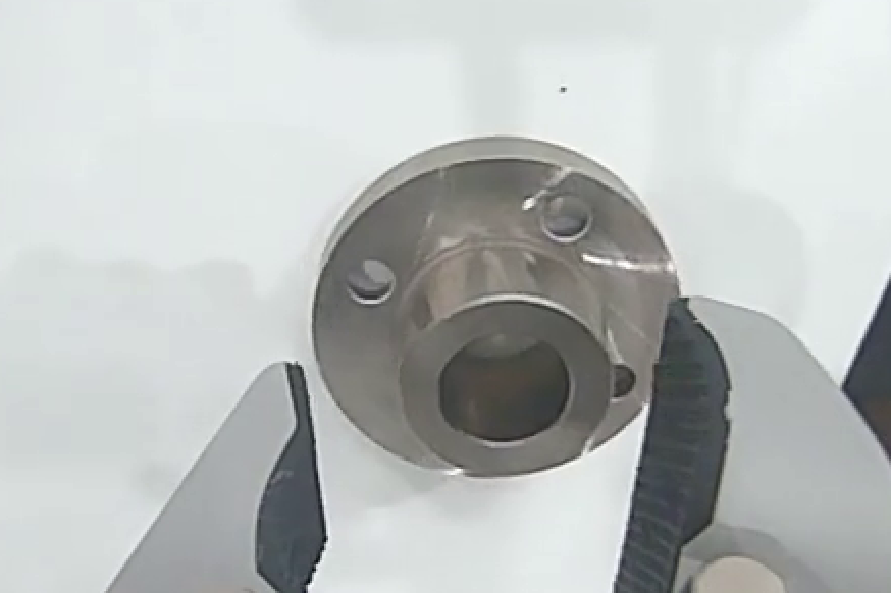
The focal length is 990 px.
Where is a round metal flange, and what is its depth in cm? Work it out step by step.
Location: (496, 288)
Edge pixels: (443, 469), (537, 144)
Size in the image = sqrt((537 - 443)^2 + (469 - 144)^2) = 338 px
Physical size ≈ 4.8 cm
Depth = focal length * physical size / size in the image = 990 * 4.8 / 338 = 14.1 cm
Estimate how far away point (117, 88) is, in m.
0.135
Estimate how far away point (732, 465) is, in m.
0.097
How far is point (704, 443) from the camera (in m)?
0.103
